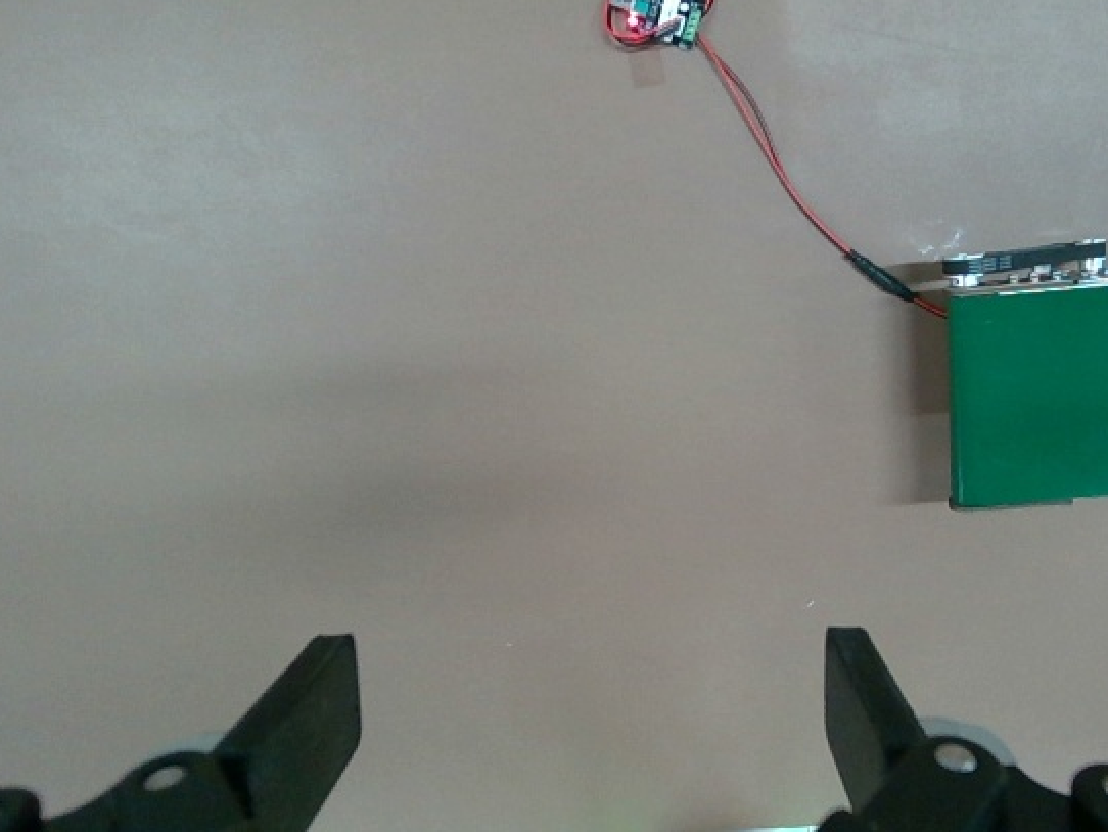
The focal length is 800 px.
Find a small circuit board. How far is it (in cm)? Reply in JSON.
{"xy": [673, 13], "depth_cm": 55.3}
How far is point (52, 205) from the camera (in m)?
0.594
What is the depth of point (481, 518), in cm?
63.3
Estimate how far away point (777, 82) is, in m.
0.569
